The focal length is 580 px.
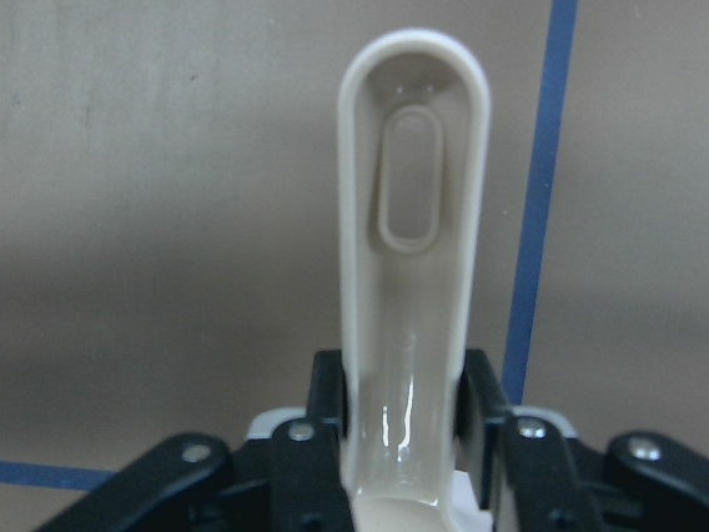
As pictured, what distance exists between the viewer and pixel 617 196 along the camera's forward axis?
226 mm

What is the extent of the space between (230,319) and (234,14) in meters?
0.12

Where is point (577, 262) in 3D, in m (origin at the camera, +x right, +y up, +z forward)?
(0.088, 0.001, 0.229)

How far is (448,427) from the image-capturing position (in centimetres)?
15.1

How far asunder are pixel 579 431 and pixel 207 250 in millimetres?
166

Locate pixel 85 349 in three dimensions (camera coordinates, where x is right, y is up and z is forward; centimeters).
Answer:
(-10.7, -3.3, 23.1)

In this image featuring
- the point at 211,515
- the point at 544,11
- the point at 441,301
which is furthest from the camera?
the point at 544,11

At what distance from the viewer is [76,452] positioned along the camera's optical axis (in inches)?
9.25

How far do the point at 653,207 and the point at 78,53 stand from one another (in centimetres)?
23.2

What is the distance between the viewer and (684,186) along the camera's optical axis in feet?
0.74

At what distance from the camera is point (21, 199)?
225 millimetres

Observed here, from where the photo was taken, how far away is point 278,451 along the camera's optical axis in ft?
0.33

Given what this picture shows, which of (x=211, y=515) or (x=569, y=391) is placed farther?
(x=569, y=391)

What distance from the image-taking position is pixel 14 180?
0.737 ft

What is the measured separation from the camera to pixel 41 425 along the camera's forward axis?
0.23 m

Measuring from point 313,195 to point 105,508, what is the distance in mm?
154

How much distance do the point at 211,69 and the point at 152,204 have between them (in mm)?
57

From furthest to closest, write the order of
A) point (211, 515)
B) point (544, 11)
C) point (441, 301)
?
1. point (544, 11)
2. point (441, 301)
3. point (211, 515)

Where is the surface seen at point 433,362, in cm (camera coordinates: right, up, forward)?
(2.2, -2.7, 16.2)

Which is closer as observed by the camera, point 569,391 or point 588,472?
point 588,472

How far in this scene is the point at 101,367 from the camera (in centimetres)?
23.2

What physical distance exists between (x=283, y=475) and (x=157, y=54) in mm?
183
